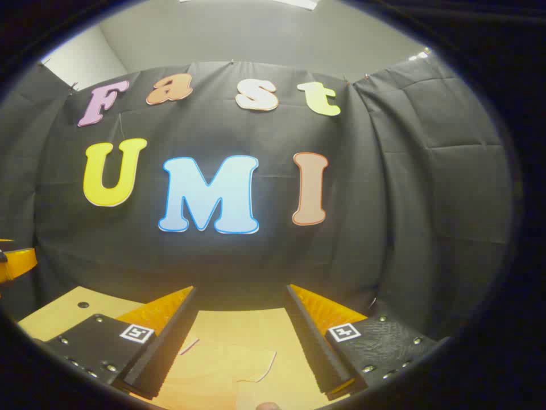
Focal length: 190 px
Between point <360, 101> and point <310, 282>, the one more in the foreground is point <310, 282>.
The estimated distance from point <271, 333> to point <134, 87> is 56.7in.
Measured in 3D, the distance from point <333, 82> to point <310, 282> is 51.6in.
